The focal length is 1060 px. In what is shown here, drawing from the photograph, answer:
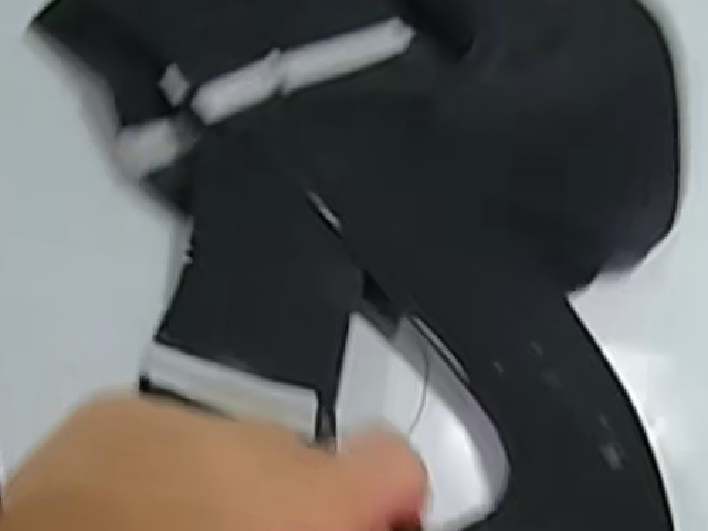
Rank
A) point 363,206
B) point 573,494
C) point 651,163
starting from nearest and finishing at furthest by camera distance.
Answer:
point 573,494 < point 363,206 < point 651,163

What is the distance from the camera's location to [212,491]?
242 mm

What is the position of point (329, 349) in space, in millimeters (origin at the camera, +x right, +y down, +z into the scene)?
(-10, 31, 400)

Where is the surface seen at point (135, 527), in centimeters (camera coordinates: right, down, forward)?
(-4.7, 5.6, 23.1)

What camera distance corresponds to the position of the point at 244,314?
0.40 metres

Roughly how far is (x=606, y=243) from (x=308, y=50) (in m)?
0.16

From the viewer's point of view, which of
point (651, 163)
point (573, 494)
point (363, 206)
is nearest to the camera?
point (573, 494)

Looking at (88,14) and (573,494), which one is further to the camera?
(88,14)

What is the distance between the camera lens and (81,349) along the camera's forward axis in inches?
16.22

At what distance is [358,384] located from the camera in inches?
15.63

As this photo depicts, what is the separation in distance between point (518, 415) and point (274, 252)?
0.11m

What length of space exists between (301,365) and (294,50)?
0.16 metres

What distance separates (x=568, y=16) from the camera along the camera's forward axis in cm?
52.0

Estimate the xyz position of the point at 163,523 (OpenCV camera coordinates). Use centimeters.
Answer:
(-4.2, 5.6, 23.4)

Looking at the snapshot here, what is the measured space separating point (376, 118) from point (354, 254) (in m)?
0.07

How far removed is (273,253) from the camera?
41.3 cm

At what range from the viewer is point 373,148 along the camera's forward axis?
0.46m

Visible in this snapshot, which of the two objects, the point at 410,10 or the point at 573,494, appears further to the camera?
the point at 410,10

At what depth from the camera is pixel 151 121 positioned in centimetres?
46.6

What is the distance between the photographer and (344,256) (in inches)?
16.66

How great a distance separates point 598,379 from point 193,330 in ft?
0.51

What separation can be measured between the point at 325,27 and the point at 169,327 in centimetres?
18.8

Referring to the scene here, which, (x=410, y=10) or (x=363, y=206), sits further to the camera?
(x=410, y=10)
